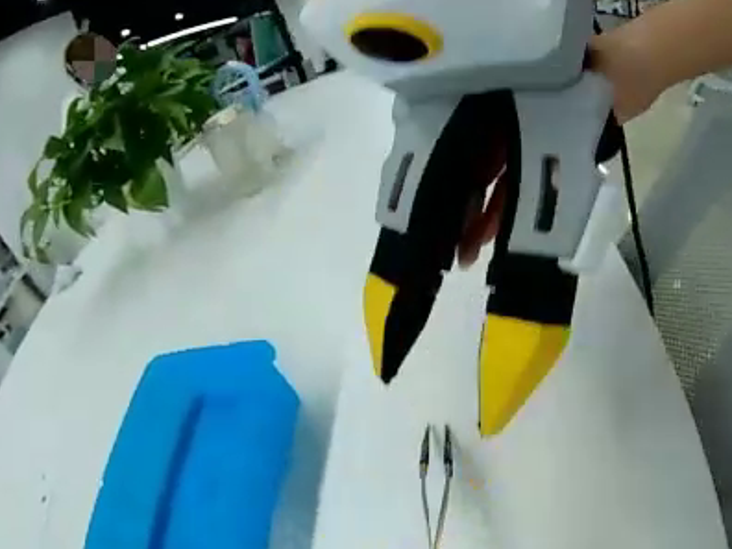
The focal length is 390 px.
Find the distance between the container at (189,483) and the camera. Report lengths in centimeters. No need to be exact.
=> 23 centimeters
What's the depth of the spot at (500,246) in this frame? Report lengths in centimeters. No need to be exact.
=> 13 centimeters
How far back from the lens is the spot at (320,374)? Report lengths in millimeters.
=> 263 millimeters
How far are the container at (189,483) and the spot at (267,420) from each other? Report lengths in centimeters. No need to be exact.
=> 9 centimeters
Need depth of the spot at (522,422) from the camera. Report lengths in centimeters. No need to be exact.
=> 19 centimeters
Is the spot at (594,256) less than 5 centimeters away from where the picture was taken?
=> No
